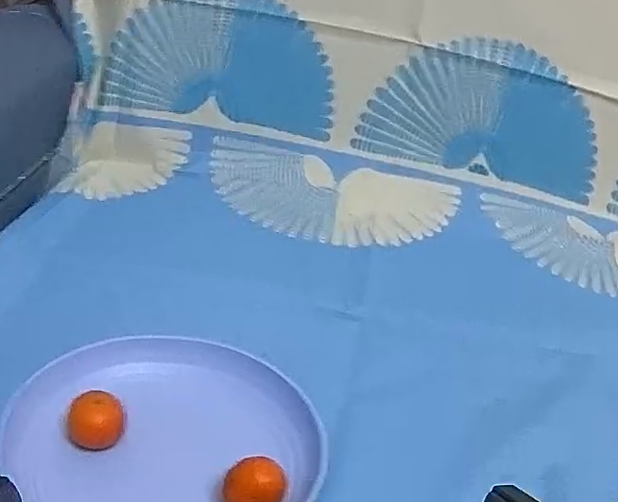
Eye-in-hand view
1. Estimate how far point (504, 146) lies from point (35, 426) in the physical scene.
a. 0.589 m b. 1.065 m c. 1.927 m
a
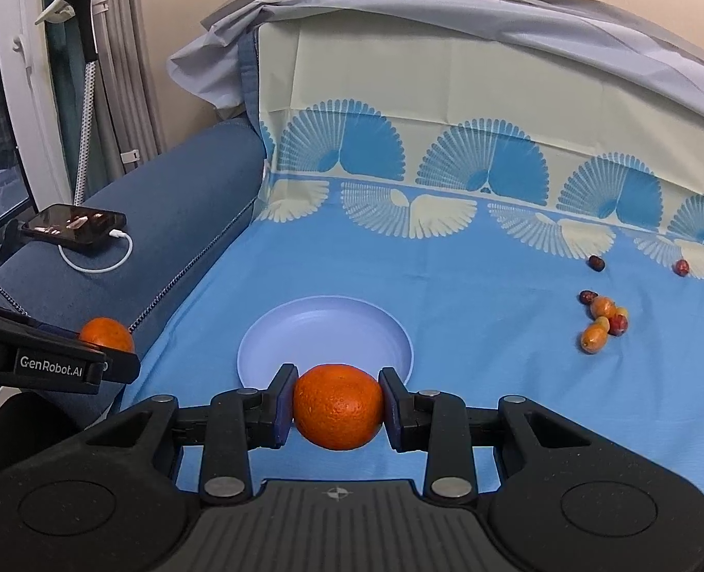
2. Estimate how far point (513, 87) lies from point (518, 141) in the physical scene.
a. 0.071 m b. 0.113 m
b
